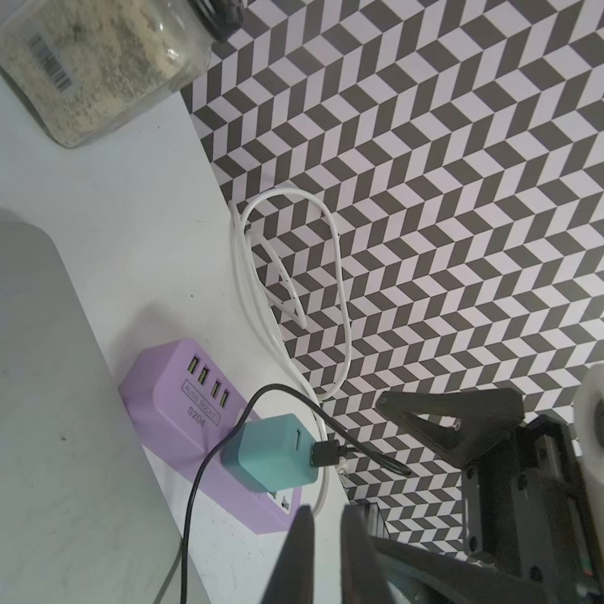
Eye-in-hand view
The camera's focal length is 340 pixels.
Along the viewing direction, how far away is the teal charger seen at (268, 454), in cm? Around 19.5 centimeters
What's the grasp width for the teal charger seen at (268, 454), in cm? Around 5.4 centimeters
